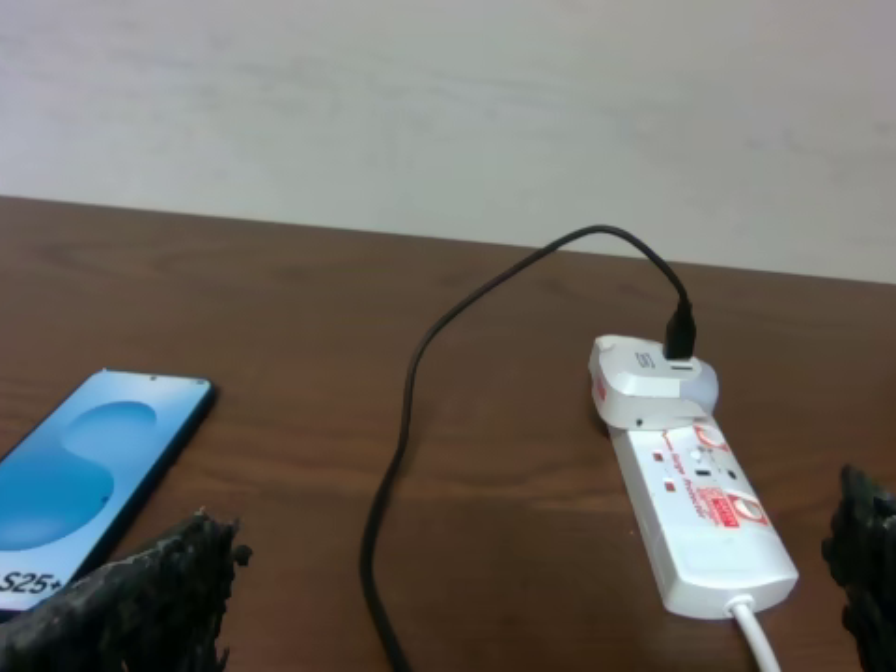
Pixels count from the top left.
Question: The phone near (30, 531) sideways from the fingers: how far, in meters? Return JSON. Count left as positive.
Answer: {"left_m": 0.200}

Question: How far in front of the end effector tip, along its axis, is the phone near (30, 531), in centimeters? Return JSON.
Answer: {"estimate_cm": 12.1}

